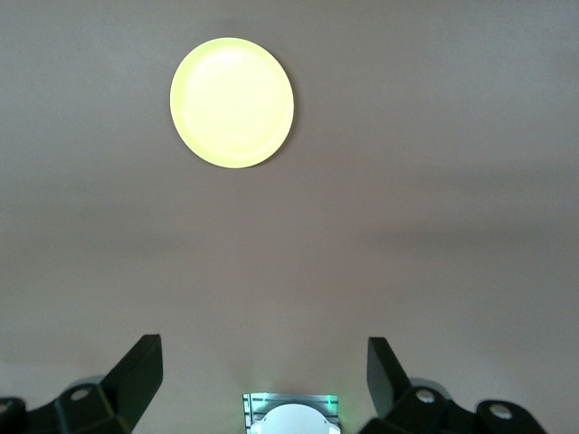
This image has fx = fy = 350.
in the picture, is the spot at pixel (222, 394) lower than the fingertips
Yep
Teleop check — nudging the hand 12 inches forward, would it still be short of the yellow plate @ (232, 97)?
Yep
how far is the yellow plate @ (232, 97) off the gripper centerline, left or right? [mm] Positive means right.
-76
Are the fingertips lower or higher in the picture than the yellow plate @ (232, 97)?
Lower
